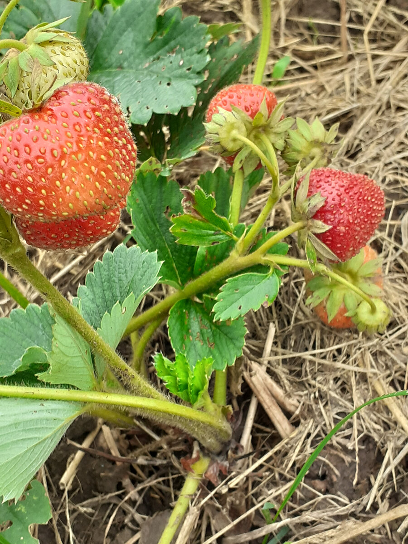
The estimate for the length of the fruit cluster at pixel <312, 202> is 8.7 cm.
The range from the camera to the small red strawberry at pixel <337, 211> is 23.5 cm.
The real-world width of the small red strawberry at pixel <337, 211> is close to 2.9 cm.
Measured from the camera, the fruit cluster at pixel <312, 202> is 22.6 cm away.
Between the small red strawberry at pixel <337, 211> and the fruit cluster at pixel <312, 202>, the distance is 1.3 cm.
